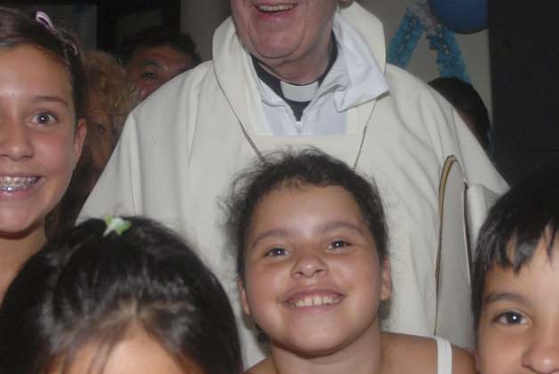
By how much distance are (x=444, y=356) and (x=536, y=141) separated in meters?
1.87

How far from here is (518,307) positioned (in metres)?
1.45

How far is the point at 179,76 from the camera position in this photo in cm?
247

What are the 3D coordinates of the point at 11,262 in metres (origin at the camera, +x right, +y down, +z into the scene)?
(-0.57, 0.16, 1.91)

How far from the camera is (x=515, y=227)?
4.97 feet

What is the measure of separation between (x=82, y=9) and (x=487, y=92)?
14.1 feet

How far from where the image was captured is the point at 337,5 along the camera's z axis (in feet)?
8.11

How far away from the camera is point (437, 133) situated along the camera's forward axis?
244 cm

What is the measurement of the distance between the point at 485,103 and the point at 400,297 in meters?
2.75

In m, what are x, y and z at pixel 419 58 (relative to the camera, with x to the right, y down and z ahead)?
(0.83, -0.76, 5.11)

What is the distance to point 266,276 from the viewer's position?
1.77m

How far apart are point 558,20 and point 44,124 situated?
2.32 m

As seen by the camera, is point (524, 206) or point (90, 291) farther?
point (524, 206)

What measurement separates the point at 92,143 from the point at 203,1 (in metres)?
3.89

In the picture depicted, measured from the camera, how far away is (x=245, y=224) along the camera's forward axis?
191 cm

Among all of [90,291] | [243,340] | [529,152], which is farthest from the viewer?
[529,152]

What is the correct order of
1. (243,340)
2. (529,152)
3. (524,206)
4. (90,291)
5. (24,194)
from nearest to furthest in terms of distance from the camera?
1. (90,291)
2. (524,206)
3. (24,194)
4. (243,340)
5. (529,152)

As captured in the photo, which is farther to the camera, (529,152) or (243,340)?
(529,152)

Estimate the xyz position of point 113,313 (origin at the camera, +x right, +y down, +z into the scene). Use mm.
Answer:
(-232, 176, 1243)

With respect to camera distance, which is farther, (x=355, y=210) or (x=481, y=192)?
(x=481, y=192)

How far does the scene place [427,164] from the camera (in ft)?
7.78

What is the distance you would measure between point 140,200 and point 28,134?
0.60 meters

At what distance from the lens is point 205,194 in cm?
230
